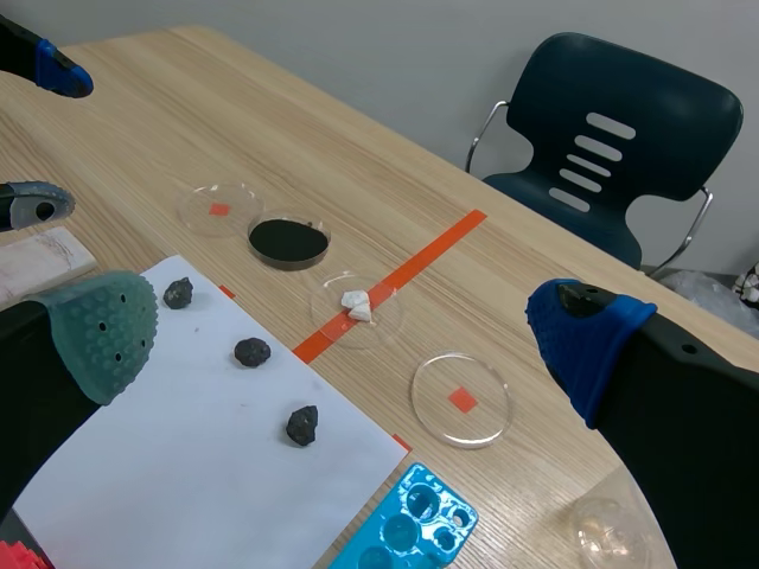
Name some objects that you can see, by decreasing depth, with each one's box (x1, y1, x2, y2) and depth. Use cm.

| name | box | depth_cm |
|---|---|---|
| clear plastic bag | [661, 271, 759, 339] | 155.0 |
| dark green chair | [465, 33, 742, 276] | 102.5 |
| clear petri dish | [178, 183, 264, 237] | 51.5 |
| clear petri dish | [247, 210, 331, 271] | 49.7 |
| dish of black powder | [249, 219, 329, 262] | 49.6 |
| clear petri dish | [311, 271, 404, 349] | 45.4 |
| white stone | [342, 290, 369, 309] | 44.7 |
| white stone | [349, 302, 371, 322] | 43.8 |
| black rock | [162, 277, 193, 309] | 41.0 |
| clear petri dish | [412, 351, 512, 448] | 40.6 |
| black rock | [234, 338, 272, 367] | 38.3 |
| black rock | [286, 405, 318, 447] | 34.7 |
| white paper sheet | [15, 257, 406, 569] | 34.2 |
| blue plastic tray | [330, 463, 478, 569] | 26.3 |

